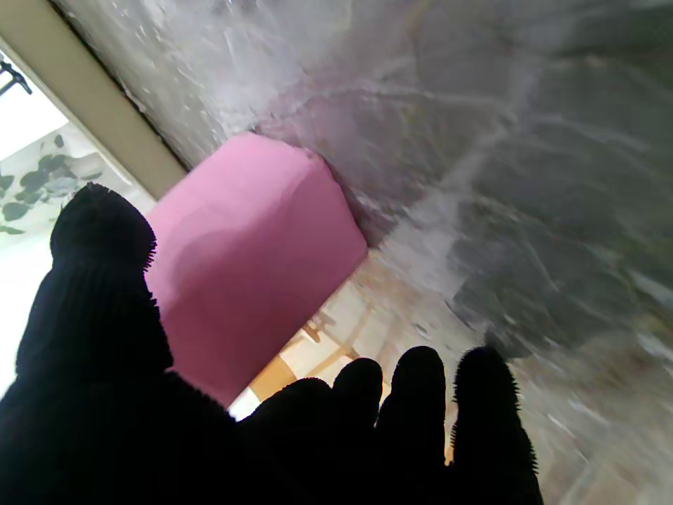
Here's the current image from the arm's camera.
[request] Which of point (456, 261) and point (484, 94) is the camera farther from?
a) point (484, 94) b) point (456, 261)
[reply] b
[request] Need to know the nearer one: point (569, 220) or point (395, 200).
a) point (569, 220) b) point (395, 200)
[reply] a
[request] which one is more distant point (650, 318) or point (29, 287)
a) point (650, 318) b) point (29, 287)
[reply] b
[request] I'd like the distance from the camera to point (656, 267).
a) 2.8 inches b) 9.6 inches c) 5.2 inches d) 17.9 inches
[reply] a
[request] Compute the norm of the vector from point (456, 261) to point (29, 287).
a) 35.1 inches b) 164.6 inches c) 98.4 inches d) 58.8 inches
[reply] a
